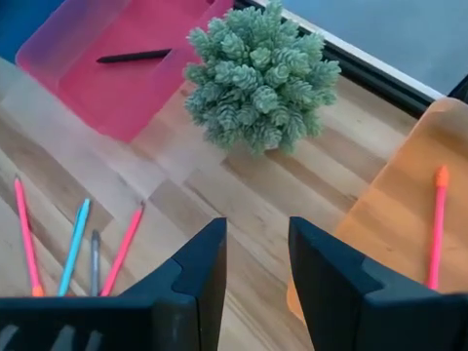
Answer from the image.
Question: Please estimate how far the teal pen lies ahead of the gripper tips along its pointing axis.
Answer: 26.4 cm from the fingertips.

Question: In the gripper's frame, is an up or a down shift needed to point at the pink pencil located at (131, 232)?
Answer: It's down.

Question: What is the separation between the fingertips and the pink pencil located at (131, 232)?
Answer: Something like 31.2 cm.

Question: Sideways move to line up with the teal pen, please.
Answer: 20.1 cm left, roughly.

